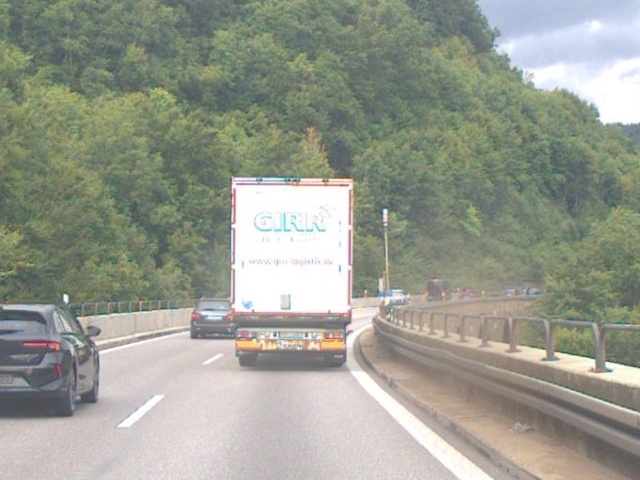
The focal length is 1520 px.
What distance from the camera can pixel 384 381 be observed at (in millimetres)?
27490

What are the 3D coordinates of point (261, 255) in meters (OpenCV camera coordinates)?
(-1.19, 0.32, 31.13)

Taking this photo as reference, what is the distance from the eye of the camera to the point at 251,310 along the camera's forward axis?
31091 millimetres

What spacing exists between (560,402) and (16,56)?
54.0 meters

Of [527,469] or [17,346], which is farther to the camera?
[17,346]

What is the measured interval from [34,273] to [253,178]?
23215 mm

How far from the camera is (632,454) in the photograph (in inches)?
465

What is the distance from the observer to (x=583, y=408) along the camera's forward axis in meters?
13.1

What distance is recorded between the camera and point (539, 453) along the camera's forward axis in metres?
13.5

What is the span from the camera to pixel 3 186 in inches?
2045

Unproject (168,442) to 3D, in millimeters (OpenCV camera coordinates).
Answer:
(-1575, 2022, 15739)

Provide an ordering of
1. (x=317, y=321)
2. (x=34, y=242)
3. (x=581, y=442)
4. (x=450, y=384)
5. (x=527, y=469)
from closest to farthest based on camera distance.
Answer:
(x=527, y=469)
(x=581, y=442)
(x=450, y=384)
(x=317, y=321)
(x=34, y=242)

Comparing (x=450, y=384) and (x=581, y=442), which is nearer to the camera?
(x=581, y=442)

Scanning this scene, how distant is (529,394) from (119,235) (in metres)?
54.9

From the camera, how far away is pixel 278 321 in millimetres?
34685

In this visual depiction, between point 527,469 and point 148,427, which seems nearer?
point 527,469

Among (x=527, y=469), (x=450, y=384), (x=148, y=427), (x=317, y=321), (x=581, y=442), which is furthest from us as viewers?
(x=317, y=321)

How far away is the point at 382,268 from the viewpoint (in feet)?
201

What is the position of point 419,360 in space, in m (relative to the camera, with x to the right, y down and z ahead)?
(1.91, 2.20, 29.13)

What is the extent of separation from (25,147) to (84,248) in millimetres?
8814

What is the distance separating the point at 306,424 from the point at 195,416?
182 centimetres

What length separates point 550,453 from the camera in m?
13.6

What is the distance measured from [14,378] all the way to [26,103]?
167ft
